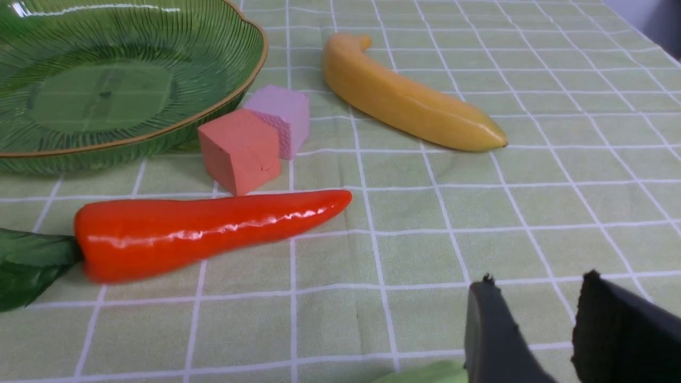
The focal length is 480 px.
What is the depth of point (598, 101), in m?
0.382
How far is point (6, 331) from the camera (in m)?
0.227
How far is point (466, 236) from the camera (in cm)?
28.1
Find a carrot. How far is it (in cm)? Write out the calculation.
Position in the image: (142, 237)
Edge pixels: (79, 244), (319, 224)
Size in the image = √((319 - 79)² + (244 - 224)²) = 241 px
True size ≈ 12.0 cm
Depth = focal length × true size / size in the image = 480 × 12.0 / 241 = 23.9 cm
